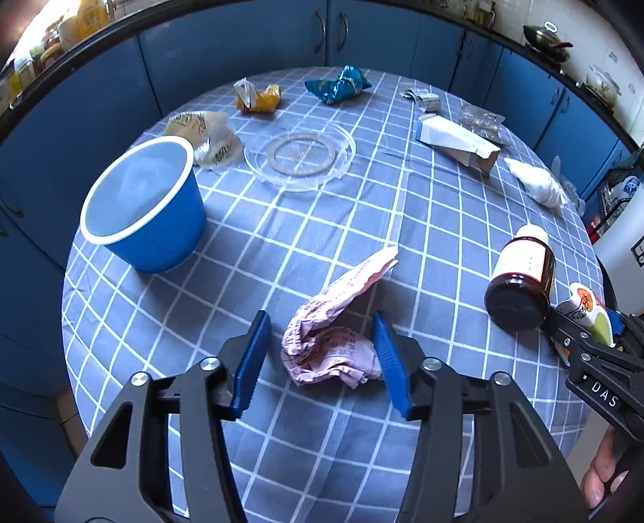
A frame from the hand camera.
Give the depth of the crumpled pink paper near (x=341, y=350) relative to the camera.
10.5 cm
The blue paper cup near (x=145, y=205) — depth?
15.3 cm
hey which is further back, the point at (x=345, y=252) or the point at (x=449, y=118)
The point at (x=449, y=118)
Depth estimate for the point at (x=357, y=249), please.
14.9 cm
